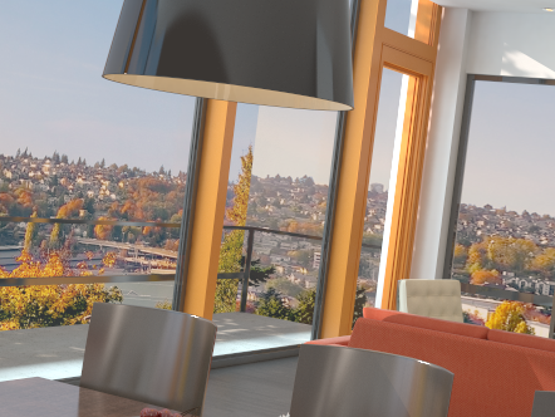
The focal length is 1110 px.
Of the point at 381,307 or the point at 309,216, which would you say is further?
the point at 381,307

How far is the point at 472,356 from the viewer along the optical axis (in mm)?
4980

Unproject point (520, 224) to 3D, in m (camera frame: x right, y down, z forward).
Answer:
(2.21, 0.14, 9.98)

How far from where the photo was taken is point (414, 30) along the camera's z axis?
10000mm

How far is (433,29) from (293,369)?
3614 mm

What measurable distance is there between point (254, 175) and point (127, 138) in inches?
57.5

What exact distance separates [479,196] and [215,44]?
819cm

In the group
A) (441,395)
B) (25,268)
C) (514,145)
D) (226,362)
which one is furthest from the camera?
(514,145)

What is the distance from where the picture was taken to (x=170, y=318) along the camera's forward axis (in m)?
3.55

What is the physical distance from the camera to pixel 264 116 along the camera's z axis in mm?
8253

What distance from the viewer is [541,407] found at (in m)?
2.79

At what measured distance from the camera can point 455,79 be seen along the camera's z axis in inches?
400

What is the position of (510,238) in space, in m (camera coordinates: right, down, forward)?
(2.13, 0.27, 10.03)

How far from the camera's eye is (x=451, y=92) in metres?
10.2

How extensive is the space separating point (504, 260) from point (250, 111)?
127 inches

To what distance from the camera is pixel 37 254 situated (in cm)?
645

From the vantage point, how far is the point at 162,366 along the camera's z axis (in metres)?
3.53

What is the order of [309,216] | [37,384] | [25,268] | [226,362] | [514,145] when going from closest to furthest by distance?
[37,384]
[25,268]
[226,362]
[309,216]
[514,145]

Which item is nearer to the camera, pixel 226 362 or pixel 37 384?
pixel 37 384

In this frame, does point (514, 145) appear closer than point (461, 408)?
No

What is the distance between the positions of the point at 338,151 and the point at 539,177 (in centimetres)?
199

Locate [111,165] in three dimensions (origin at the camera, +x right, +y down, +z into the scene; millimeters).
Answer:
(-1008, -263, 6895)

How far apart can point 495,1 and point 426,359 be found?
526 cm
